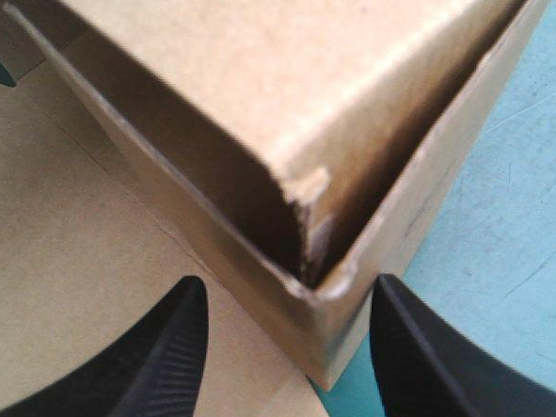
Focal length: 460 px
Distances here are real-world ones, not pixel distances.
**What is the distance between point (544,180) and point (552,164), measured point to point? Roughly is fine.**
12 mm.

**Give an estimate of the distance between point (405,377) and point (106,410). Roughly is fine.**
56 mm.

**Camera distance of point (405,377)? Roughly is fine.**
94 mm.

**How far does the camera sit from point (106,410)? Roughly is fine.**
66 mm.

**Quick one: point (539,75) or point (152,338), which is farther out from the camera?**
Point (539,75).

